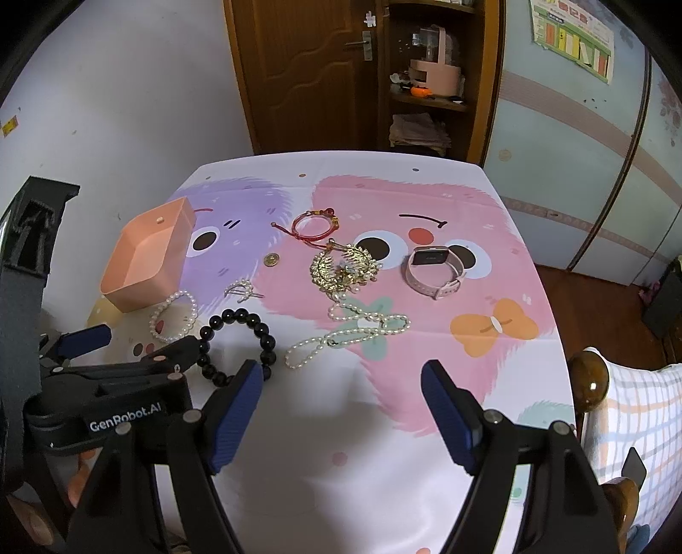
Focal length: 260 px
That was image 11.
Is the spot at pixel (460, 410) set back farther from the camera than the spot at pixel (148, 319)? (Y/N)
N
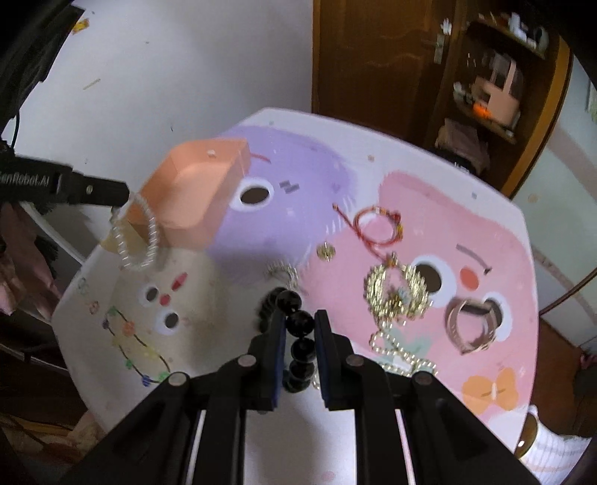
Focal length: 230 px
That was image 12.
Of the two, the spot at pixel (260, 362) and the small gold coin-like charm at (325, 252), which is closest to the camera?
spot at pixel (260, 362)
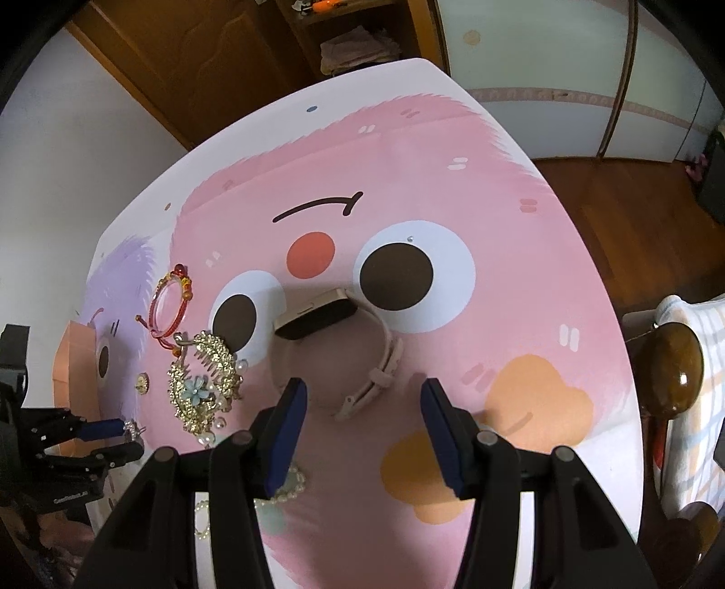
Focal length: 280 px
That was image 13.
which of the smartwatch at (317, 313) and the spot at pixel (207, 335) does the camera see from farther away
spot at pixel (207, 335)
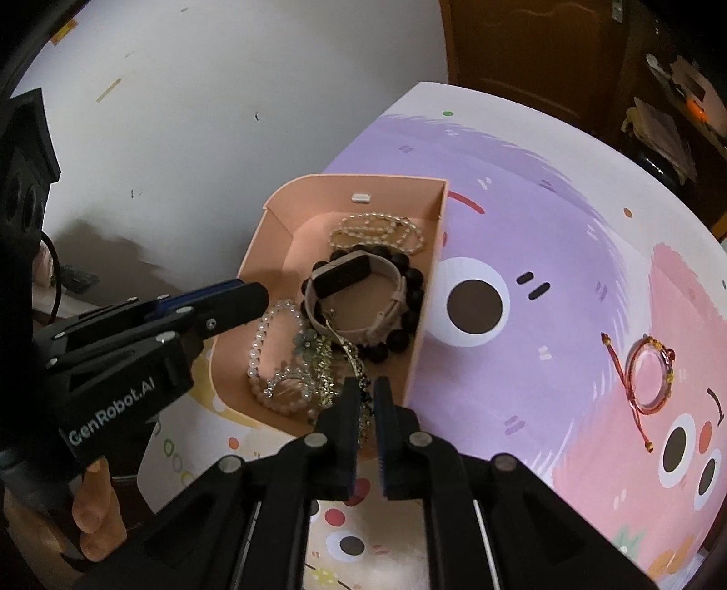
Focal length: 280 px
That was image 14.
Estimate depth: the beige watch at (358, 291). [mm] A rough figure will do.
201
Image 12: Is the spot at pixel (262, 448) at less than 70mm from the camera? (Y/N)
N
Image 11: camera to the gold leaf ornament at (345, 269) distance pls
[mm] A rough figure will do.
297
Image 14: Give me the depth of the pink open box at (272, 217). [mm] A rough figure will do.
200
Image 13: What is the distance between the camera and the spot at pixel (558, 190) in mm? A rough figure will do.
840
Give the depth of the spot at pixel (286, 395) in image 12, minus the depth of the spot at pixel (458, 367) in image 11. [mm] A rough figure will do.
-46
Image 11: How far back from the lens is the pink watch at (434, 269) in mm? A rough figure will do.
293
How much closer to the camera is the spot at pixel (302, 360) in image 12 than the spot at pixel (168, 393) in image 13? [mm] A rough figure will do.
61
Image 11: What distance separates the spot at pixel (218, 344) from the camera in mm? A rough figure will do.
246
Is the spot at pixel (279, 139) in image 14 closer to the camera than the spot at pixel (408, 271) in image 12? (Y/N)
N
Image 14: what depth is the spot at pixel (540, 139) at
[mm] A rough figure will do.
217
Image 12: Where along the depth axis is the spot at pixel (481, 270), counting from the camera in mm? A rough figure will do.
241
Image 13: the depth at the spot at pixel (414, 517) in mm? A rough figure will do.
109
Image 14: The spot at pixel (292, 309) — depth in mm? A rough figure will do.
209
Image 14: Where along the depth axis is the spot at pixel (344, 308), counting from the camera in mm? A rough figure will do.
199
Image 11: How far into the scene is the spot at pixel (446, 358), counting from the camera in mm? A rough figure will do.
226
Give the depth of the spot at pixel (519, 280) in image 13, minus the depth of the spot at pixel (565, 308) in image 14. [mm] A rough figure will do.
-34
